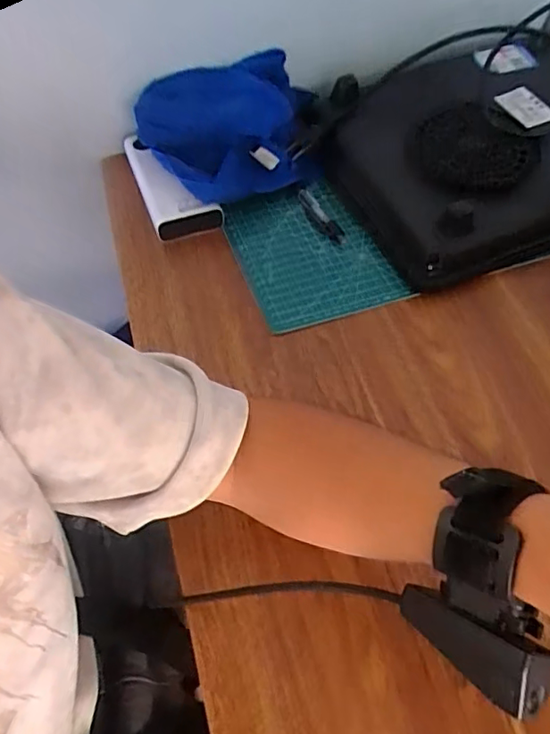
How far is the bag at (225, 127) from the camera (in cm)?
58.8
